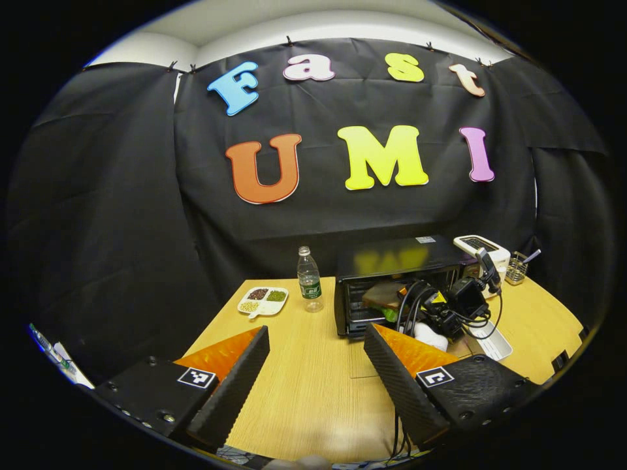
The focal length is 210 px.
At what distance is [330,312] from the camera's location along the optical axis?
0.565 metres

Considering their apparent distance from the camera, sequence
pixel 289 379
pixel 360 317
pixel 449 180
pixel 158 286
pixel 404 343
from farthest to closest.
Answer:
pixel 449 180
pixel 158 286
pixel 360 317
pixel 289 379
pixel 404 343

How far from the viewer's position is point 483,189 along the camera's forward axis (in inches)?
26.63

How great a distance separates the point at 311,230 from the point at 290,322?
392 mm

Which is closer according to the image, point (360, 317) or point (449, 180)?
point (360, 317)

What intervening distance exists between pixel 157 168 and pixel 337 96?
2.638 ft

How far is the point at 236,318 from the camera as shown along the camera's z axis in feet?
1.818

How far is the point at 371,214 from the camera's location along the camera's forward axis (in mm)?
765

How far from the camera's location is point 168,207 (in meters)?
0.667

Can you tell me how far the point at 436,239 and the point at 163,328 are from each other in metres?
1.029

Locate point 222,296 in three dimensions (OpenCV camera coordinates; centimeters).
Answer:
(-43.9, 33.3, 89.3)

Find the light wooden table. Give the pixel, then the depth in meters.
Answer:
(309, 392), 0.296 meters

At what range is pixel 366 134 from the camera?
72.6 centimetres

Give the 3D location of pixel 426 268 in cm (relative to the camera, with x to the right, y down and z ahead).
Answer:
(22.8, 7.7, 37.1)

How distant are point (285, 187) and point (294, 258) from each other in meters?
0.314

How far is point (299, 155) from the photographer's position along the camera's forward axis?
0.759 m

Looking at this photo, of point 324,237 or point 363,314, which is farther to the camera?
point 324,237

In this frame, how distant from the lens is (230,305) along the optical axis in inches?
24.52
